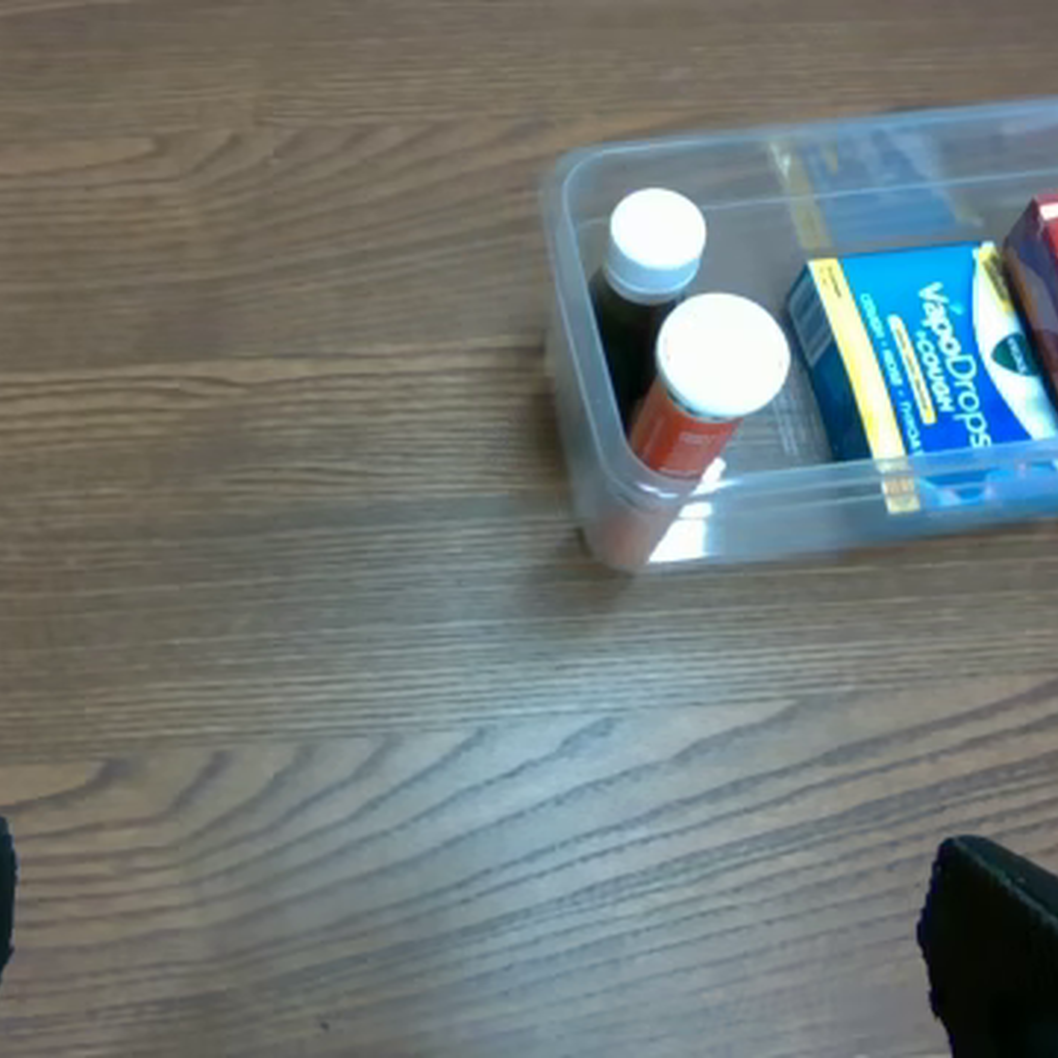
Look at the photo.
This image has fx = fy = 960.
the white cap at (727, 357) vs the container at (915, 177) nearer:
the white cap
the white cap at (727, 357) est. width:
3.4 cm
